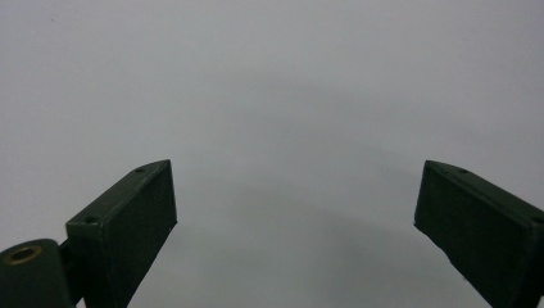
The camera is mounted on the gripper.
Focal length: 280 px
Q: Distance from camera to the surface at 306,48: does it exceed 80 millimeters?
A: Yep.
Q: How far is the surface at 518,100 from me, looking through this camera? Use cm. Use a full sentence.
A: The distance between the lens and the surface at 518,100 is 17.1 centimeters.
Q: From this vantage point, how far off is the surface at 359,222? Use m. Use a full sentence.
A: The distance between the lens and the surface at 359,222 is 0.132 meters.
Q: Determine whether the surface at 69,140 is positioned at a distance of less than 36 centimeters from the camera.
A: Yep.
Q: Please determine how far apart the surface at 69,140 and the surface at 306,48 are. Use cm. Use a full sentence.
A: The actual distance between the surface at 69,140 and the surface at 306,48 is close to 15.0 centimeters.
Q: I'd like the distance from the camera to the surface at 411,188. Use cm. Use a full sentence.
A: Seen from the camera, the surface at 411,188 lies at a depth of 14.1 centimeters.
